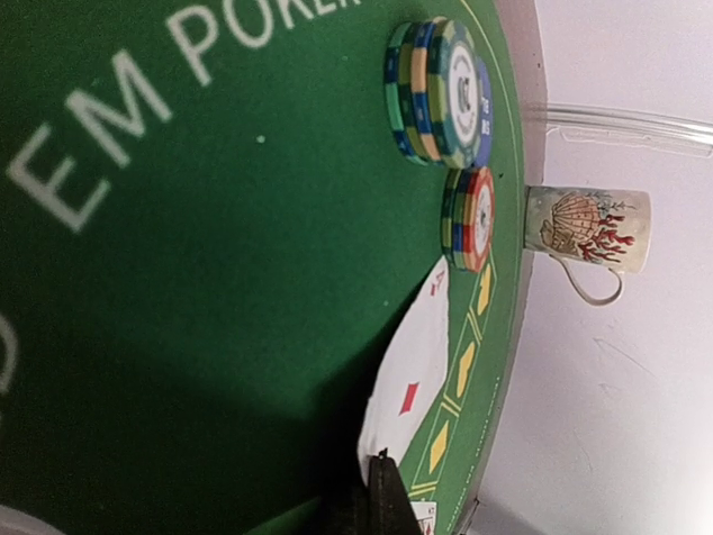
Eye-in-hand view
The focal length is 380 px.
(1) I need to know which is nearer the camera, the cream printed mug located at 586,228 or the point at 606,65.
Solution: cream printed mug located at 586,228
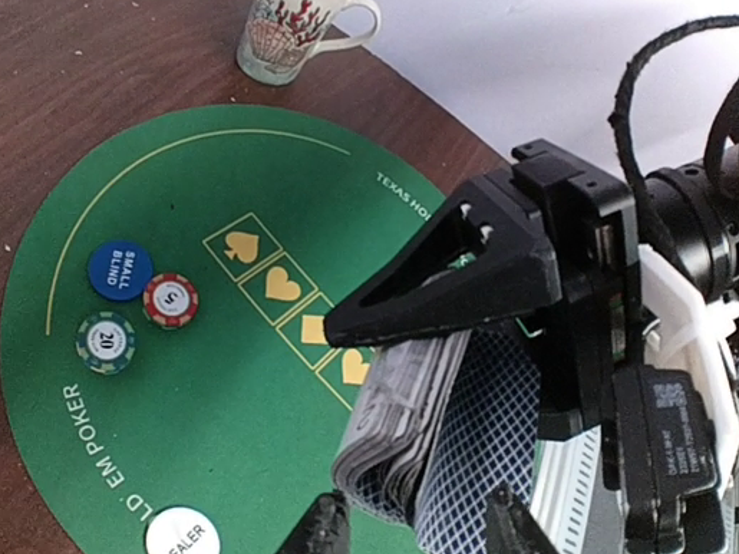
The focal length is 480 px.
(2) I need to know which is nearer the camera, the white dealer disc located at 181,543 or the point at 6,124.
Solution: white dealer disc located at 181,543
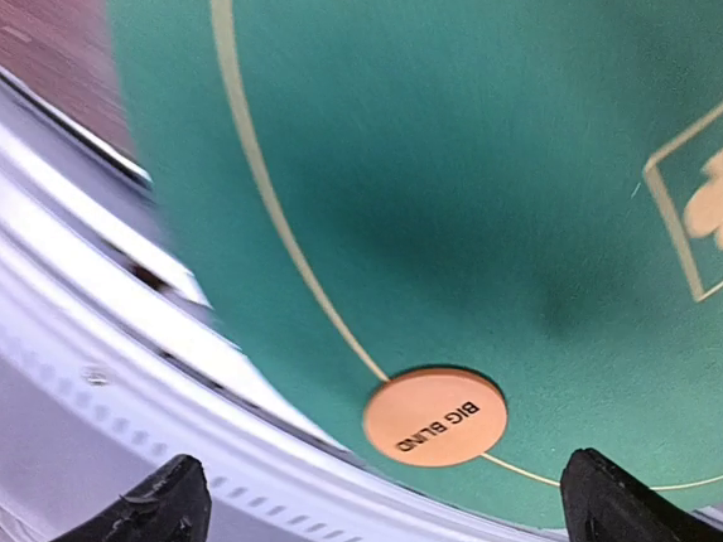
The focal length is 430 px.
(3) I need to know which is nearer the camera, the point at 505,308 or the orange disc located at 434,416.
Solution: point at 505,308
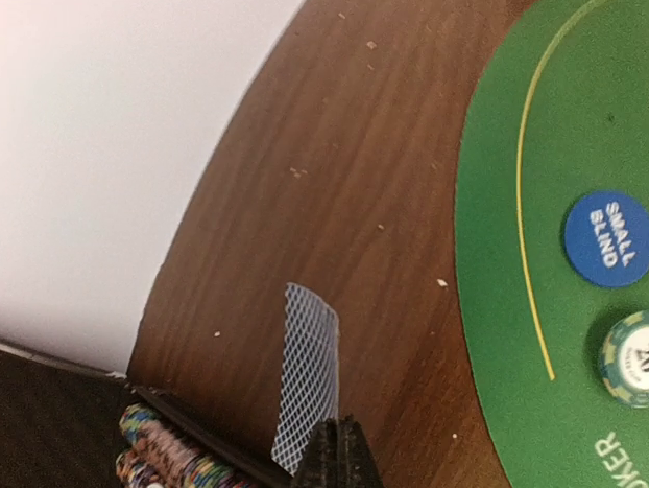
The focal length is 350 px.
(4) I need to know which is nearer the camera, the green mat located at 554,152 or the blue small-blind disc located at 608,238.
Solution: blue small-blind disc
